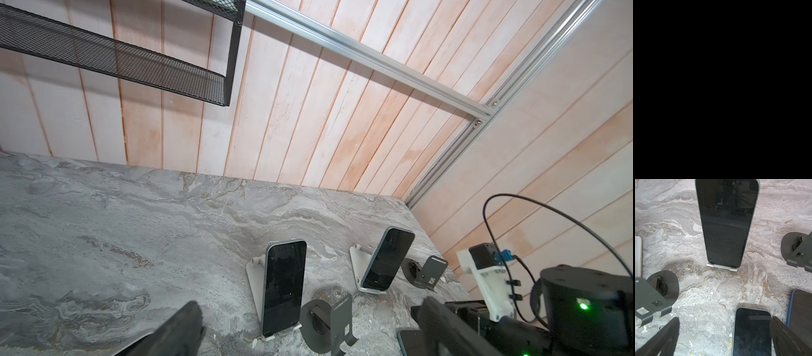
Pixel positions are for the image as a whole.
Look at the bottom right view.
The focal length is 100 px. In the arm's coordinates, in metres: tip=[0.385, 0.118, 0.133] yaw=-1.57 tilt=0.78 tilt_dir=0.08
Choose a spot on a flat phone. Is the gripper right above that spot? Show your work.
Flat phone: at (752, 332)
Going straight down, the gripper lands at: (727, 309)
Offset right in the image ~ 0.048 m
Offset up in the image ~ -0.038 m
Image right, in the arm's axes = (cos(yaw), sin(yaw)) = (cos(-1.57), sin(-1.57)) = (0.001, -1.000)
Image up, in the arm's axes = (-sin(yaw), cos(yaw)) = (1.000, 0.001)
Move = offset right * image right + offset up * image up = 0.048 * (0.001, -1.000) + (-0.038) * (1.000, 0.001) = (-0.038, -0.048) m
Target = tip + move = (0.385, 0.118) + (-0.038, -0.048) = (0.347, 0.070) m
Distance to move = sqrt((-0.038)**2 + (-0.048)**2) = 0.061 m
Lined up (within 0.02 m)? 0.061 >= 0.02, so no
